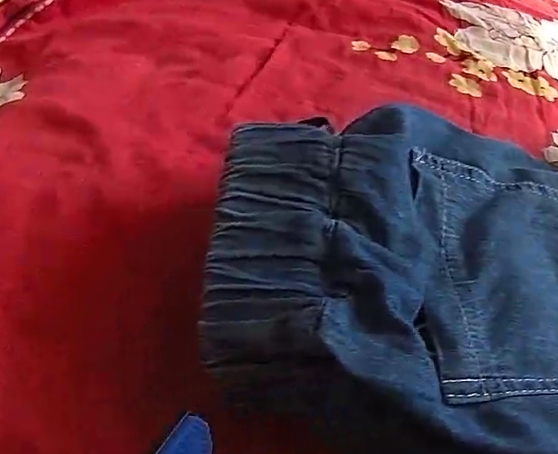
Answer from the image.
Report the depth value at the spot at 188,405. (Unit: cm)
16.1 cm
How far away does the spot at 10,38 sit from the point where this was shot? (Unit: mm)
313 mm
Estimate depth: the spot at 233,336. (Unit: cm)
13.7 cm
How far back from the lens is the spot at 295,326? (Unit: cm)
13.1 cm
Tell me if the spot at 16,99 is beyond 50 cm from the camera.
No
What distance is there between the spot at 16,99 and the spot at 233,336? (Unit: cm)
21.3 cm
